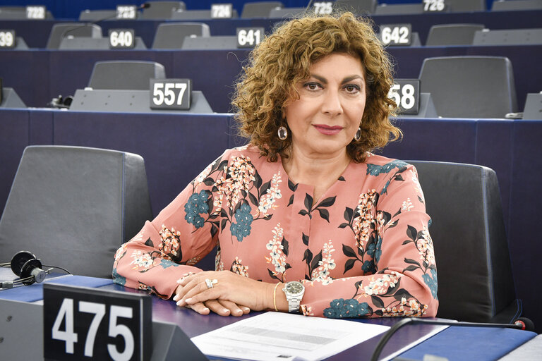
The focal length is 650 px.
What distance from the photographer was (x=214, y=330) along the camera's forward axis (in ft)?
3.21

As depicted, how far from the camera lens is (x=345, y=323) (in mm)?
1015

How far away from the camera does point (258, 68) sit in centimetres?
142

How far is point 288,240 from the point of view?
4.30 feet

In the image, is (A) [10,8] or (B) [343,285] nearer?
(B) [343,285]

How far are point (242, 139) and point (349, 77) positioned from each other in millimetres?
825

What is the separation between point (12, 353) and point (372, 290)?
0.58 m

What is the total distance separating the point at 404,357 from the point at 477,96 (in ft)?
8.71

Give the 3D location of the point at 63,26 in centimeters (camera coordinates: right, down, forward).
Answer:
(-210, -157, 656)

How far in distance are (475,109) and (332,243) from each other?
87.3 inches

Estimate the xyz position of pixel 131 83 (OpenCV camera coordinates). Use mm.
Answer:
(-781, -544, 3621)

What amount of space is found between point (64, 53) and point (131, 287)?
387 centimetres

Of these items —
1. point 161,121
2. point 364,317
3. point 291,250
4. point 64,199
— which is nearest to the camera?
point 364,317

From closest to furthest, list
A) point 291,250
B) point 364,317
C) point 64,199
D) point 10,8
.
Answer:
1. point 364,317
2. point 291,250
3. point 64,199
4. point 10,8

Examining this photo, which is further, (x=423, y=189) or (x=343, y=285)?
(x=423, y=189)

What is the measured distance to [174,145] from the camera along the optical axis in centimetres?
221

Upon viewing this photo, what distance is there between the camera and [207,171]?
1446mm

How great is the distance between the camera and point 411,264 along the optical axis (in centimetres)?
115

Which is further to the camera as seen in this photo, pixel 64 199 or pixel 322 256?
pixel 64 199

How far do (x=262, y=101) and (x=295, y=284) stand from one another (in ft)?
1.50

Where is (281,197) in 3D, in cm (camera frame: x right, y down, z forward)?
(2, 4, 135)

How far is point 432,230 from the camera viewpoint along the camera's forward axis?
1.51 meters

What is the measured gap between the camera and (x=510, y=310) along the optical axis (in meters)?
1.46
